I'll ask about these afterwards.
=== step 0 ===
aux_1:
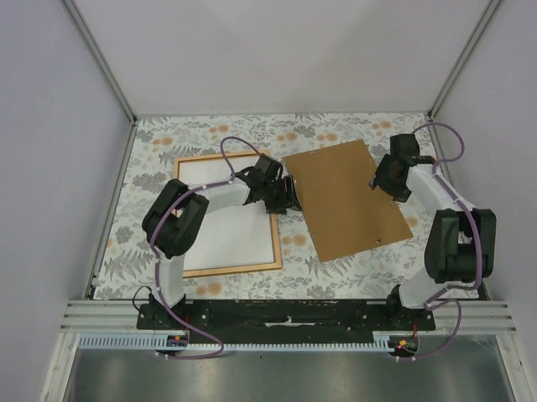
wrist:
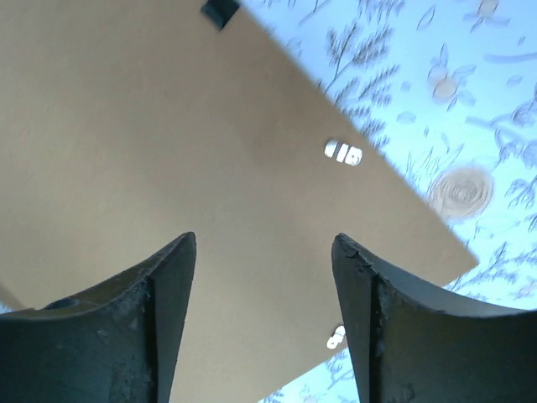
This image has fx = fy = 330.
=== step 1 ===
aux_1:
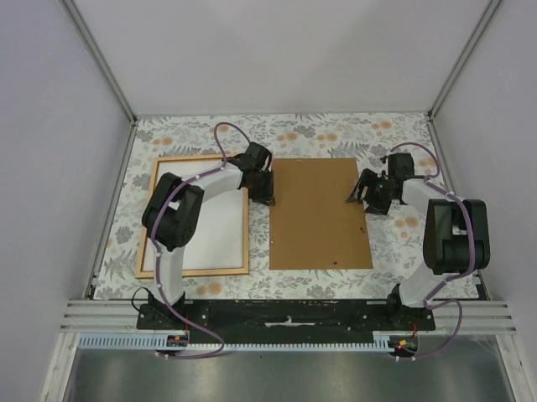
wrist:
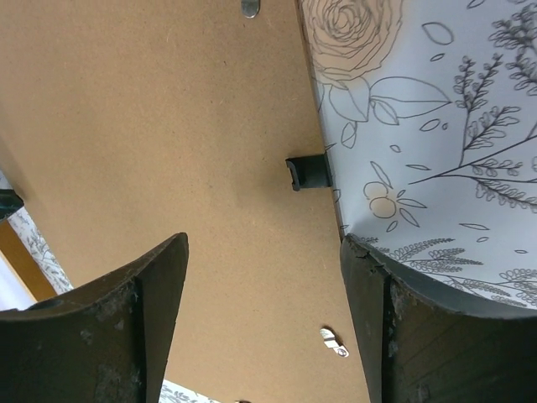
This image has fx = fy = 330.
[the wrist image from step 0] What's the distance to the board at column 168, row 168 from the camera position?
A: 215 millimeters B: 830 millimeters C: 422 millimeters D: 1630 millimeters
A
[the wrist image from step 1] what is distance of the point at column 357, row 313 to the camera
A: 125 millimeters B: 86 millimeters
A
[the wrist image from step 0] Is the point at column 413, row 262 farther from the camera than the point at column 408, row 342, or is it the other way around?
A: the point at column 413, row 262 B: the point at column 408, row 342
A
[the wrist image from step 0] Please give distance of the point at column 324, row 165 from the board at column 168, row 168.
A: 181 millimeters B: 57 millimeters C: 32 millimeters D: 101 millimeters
D
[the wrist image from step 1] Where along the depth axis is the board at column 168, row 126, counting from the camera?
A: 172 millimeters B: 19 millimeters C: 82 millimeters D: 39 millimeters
A
